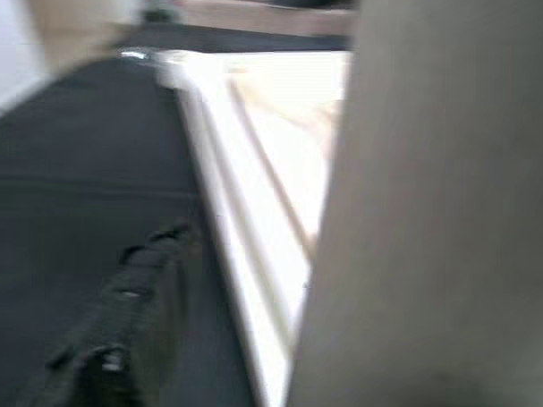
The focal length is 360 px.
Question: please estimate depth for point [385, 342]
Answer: 6.1 cm

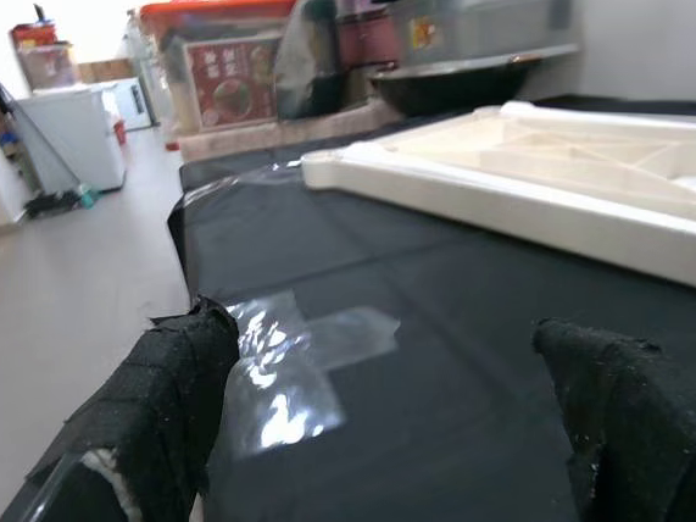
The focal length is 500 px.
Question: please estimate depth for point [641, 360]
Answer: 7.4 cm

